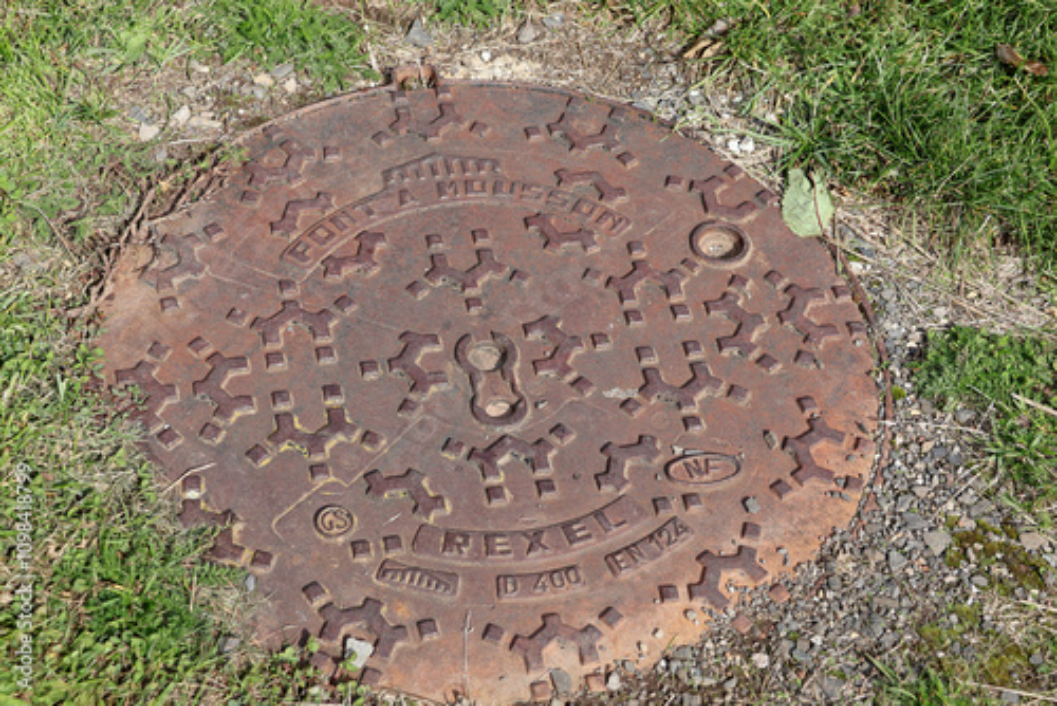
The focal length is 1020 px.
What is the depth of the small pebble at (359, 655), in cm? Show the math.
Opposite edges: (357, 639), (357, 669)
Actual span ≈ 7.4 cm
Span in the image = 669 − 639 = 30 px
Depth = focal length × actual span ÷ span in the image = 1020 × 7.4 ÷ 30 = 251.6 cm
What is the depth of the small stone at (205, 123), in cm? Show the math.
Opposite edges: (188, 120), (222, 126)
Actual span ≈ 12.4 cm
Span in the image = √((222 − 188)² + (126 − 120)²) = 35 px
Depth = focal length × actual span ÷ span in the image = 1020 × 12.4 ÷ 35 = 361.4 cm
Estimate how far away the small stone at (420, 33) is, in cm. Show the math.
Opposite edges: (419, 18), (419, 48)
Actual span ≈ 11.8 cm
Span in the image = 48 − 18 = 30 px
Depth = focal length × actual span ÷ span in the image = 1020 × 11.8 ÷ 30 = 401.2 cm
